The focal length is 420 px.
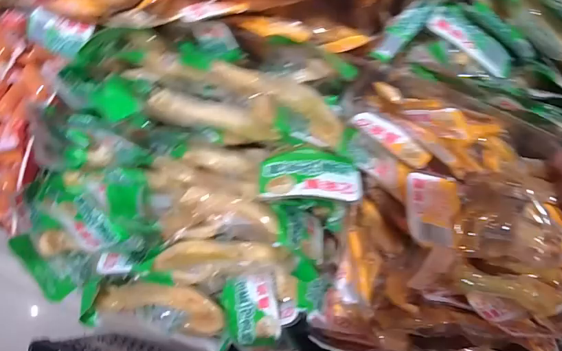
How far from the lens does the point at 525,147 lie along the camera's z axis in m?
0.398

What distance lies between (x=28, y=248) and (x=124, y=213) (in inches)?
3.90

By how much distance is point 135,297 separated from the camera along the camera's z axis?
332mm

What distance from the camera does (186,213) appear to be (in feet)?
1.081

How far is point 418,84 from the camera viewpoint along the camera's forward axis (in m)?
0.377

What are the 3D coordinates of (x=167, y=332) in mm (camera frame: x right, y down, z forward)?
(-98, 130, 331)

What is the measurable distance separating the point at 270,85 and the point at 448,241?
0.647 feet

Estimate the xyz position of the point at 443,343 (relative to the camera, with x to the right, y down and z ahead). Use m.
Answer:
(0.167, 0.170, 0.389)

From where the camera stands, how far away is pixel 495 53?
0.301 meters

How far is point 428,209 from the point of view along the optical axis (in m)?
0.348

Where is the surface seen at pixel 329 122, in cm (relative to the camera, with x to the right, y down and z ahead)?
(3.8, -4.2, 33.3)

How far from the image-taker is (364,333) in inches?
13.74

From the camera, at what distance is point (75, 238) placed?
13.24 inches

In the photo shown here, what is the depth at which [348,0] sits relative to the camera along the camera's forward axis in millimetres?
356
